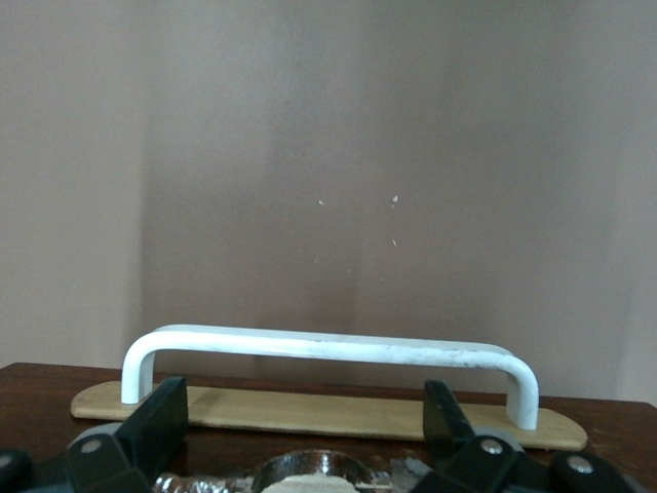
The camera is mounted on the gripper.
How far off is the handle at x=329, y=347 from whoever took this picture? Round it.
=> roughly 17 cm
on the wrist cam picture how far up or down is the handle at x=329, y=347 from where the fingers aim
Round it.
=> up by 2 cm
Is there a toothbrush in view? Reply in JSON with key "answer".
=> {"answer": "no"}
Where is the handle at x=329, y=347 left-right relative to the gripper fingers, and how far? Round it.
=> right by 1 cm
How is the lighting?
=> The lighting is dim and soft, with the wall looking darker in the middle.
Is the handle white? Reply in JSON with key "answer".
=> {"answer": "yes"}
